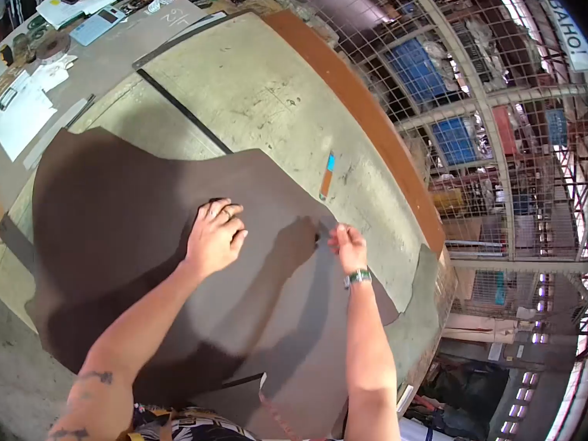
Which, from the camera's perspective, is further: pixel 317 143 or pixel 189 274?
pixel 317 143

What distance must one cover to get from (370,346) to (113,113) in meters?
0.655

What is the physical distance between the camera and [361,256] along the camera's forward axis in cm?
48.6

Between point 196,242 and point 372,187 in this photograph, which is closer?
point 196,242

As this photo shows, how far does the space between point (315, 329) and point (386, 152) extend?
745 millimetres

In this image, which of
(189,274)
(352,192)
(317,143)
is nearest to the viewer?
(189,274)

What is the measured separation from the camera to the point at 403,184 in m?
0.994

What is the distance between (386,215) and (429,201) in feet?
1.698

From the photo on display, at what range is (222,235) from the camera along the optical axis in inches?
16.10

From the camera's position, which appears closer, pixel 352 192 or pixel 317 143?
pixel 317 143

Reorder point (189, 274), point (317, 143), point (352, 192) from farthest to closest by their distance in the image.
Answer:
point (352, 192)
point (317, 143)
point (189, 274)

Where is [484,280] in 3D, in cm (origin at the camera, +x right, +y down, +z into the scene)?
(155.5, 44.8, 142.0)

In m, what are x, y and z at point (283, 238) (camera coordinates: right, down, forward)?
(-0.024, 0.042, 0.556)

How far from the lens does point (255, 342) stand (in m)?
0.500

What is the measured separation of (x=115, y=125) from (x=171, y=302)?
360 millimetres

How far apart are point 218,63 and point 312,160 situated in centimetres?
36.6

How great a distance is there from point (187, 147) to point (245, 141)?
13.8cm

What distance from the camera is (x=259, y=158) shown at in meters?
0.536

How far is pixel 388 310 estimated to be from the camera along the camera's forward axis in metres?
0.827

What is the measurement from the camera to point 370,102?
86.3cm

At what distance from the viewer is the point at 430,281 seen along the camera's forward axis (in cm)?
110.5

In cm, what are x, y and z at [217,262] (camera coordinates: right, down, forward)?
(-13.8, 7.5, 41.1)

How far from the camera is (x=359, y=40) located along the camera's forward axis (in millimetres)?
861
